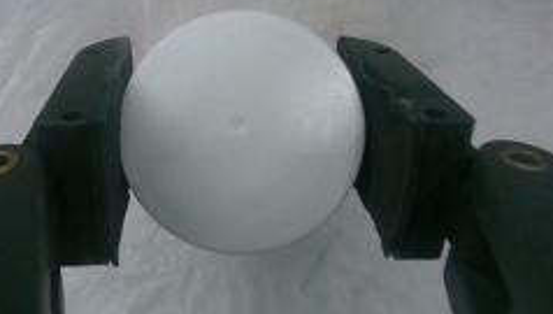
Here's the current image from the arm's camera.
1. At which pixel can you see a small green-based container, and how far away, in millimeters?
No small green-based container in view, so I can't say.
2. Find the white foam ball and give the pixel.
<242, 131>
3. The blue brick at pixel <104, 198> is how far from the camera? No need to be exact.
I can't spot any blue brick.
